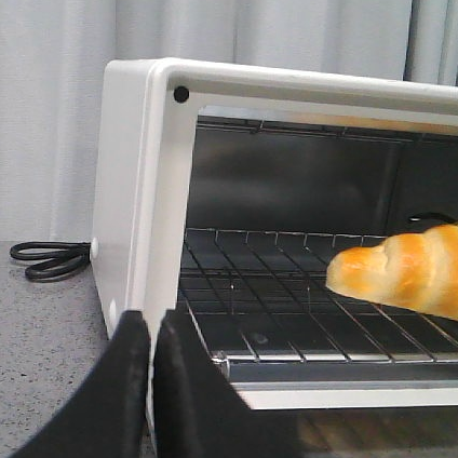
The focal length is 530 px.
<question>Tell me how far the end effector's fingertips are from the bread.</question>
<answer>23.5 cm away.</answer>
